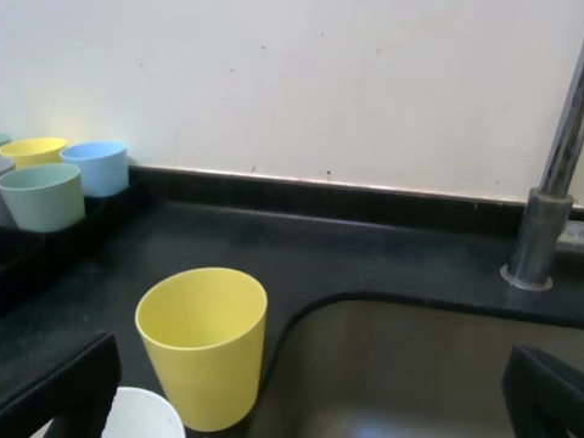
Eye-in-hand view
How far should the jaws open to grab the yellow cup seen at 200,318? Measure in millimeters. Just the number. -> 67
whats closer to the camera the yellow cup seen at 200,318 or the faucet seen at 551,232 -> yellow cup
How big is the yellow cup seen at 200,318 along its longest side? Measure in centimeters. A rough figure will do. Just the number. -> 10
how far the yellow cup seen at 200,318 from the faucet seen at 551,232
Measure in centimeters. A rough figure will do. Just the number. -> 31
